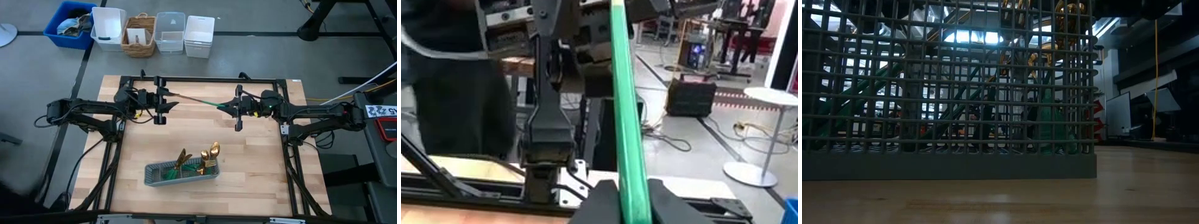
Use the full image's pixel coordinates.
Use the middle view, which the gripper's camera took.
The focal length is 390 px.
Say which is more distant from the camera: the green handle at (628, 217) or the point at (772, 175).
The point at (772, 175).

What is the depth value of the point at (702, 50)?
Around 4819mm.

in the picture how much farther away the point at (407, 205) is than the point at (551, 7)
Around 355mm.

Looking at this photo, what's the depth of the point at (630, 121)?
Around 102mm.

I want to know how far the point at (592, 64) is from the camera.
Around 348mm.

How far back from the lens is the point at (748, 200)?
Around 2639mm.

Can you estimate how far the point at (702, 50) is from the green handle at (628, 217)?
Around 4960mm.

